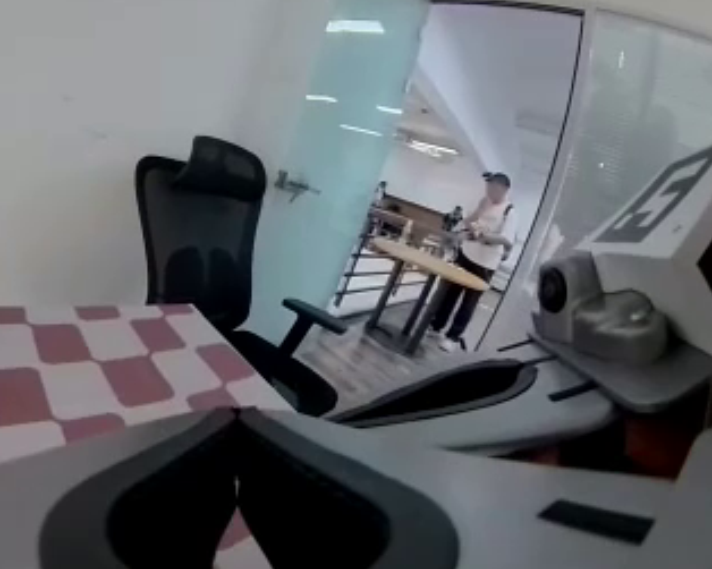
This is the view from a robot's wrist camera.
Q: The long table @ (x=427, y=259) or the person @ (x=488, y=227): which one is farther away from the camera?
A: the person
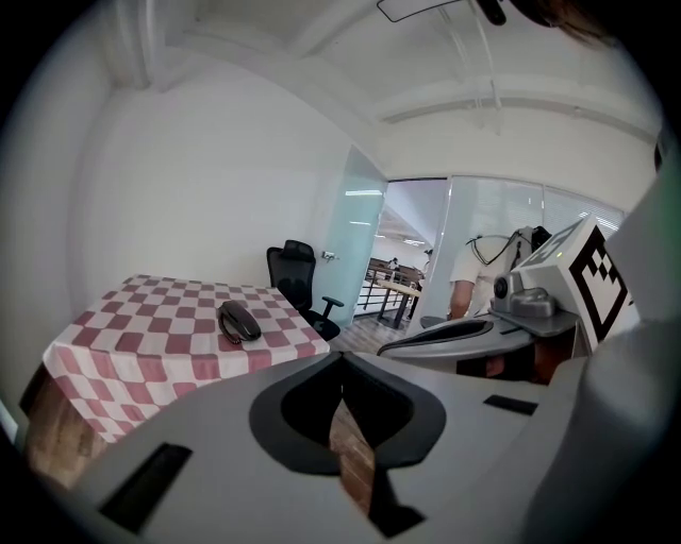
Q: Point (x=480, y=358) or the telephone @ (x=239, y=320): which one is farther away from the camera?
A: the telephone @ (x=239, y=320)
